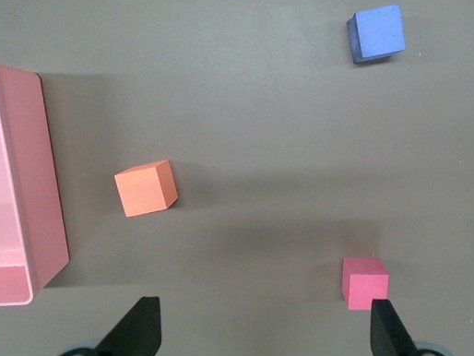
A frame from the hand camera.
Query: Operator question: how far should I jog the arm left/right and up/down to center on the blue block located at (375,29)? Answer in centimetres. Format: JSON Positive means left and down.
Result: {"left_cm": -12.2, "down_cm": -22.0}
Query: how far in front of the tool tip is the blue block located at (375,29), along the approach
Answer in centimetres. Format: JSON
Result: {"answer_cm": 32.0}
